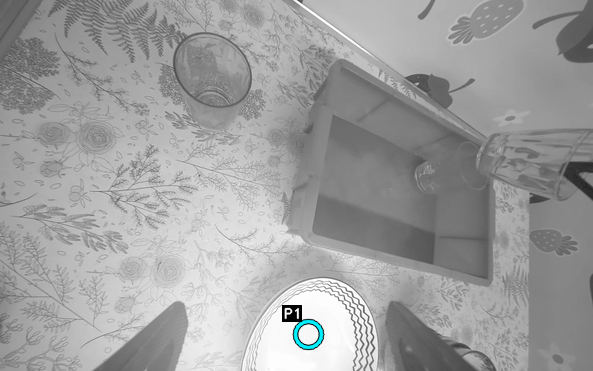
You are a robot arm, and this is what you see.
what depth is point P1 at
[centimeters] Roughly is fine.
roughly 31 cm
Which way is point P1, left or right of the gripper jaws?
right
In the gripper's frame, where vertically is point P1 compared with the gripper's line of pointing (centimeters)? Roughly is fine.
down: 23 cm
